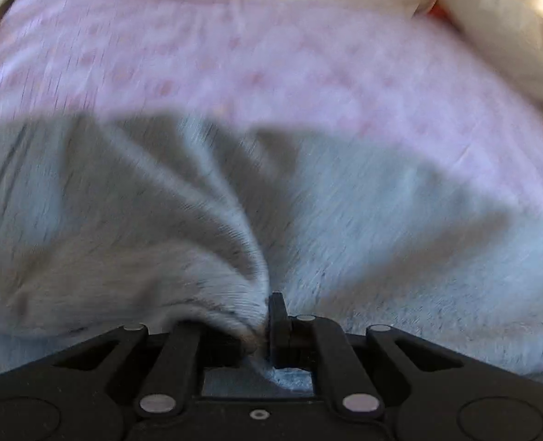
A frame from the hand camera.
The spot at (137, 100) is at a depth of 26.9 cm.
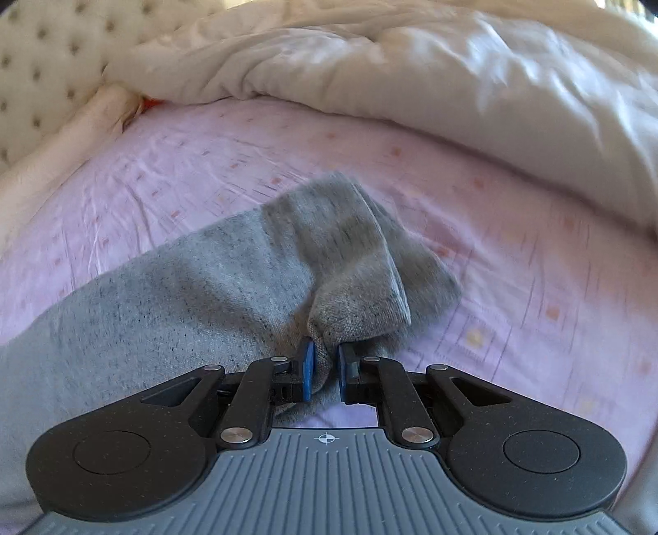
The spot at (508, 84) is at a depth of 18.8 cm.
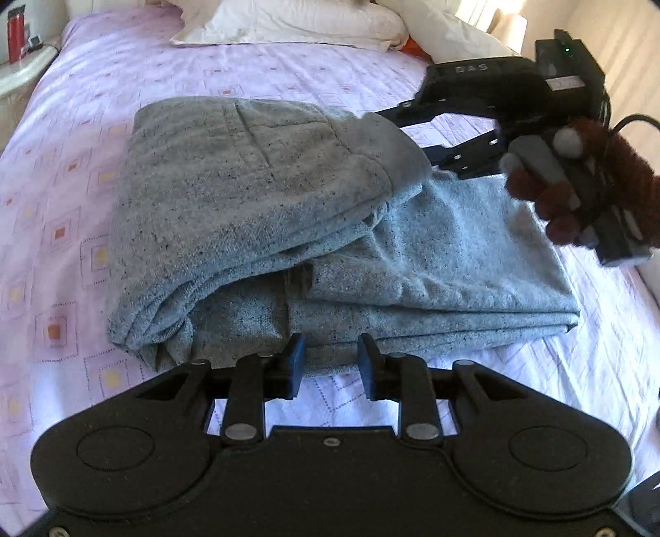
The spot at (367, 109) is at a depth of 35.7 cm.
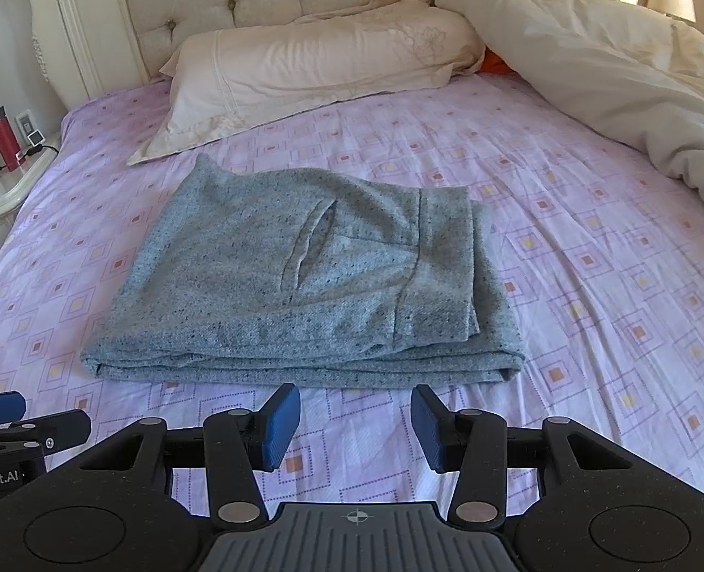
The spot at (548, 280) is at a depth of 28.9 cm.
